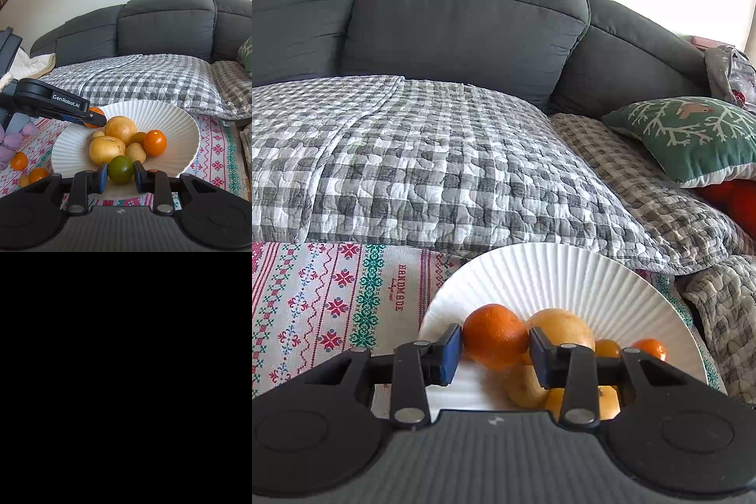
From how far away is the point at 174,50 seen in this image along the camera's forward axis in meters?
0.659

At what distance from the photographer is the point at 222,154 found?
186 millimetres

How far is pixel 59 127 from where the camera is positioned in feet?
1.093

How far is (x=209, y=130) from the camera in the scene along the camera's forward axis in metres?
0.236

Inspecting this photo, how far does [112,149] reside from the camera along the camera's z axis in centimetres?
18.1

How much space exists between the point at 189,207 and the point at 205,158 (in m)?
0.163

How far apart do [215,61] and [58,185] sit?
0.793 m

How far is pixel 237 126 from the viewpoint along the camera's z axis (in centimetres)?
21.4

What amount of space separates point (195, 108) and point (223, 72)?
32.8cm

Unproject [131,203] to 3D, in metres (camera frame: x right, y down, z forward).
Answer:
(0.007, 0.086, 0.153)

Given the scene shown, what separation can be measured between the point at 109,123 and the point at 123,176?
113 mm

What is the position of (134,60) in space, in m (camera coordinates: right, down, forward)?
(0.043, -0.310, 0.666)

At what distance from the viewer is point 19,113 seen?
0.464ft

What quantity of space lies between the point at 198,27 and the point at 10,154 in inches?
32.48

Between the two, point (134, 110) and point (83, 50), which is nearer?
point (134, 110)

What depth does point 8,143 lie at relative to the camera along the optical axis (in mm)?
126

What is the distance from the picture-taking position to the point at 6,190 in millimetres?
186

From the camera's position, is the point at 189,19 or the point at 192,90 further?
the point at 189,19

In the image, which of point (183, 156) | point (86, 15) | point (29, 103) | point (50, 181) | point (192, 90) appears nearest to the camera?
point (50, 181)

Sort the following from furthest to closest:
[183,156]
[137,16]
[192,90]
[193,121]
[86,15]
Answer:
1. [86,15]
2. [137,16]
3. [192,90]
4. [193,121]
5. [183,156]

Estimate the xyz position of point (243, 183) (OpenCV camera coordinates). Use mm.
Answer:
(150, 71, 136)

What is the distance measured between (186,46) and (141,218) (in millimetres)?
773

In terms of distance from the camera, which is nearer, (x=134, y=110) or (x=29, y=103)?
(x=29, y=103)
